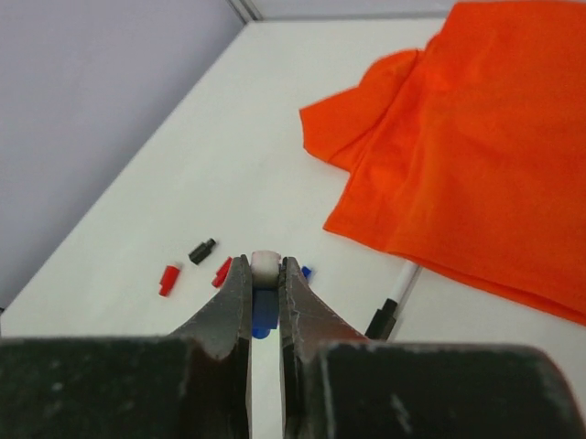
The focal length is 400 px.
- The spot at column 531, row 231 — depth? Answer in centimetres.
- Maybe 26.0cm.
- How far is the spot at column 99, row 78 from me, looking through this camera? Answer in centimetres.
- The camera is 65.6cm from the spot at column 99, row 78.
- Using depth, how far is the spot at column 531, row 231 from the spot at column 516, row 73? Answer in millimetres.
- About 142mm.
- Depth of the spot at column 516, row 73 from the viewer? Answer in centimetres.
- The spot at column 516, row 73 sits about 32.4cm away.
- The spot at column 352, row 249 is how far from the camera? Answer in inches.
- Maybe 13.5in.
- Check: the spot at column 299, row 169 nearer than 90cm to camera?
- yes
